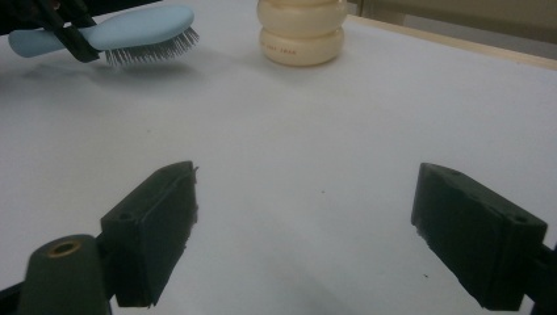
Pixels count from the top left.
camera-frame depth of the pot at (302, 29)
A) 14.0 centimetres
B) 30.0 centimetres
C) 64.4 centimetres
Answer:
B
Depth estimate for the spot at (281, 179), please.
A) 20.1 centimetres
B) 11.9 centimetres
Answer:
A
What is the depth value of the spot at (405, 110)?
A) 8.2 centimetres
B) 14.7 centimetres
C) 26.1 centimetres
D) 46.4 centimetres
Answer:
C
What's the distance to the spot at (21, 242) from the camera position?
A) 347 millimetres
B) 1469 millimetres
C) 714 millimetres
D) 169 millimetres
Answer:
D
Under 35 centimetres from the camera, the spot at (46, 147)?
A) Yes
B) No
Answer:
A
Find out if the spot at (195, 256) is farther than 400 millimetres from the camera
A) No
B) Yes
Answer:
A
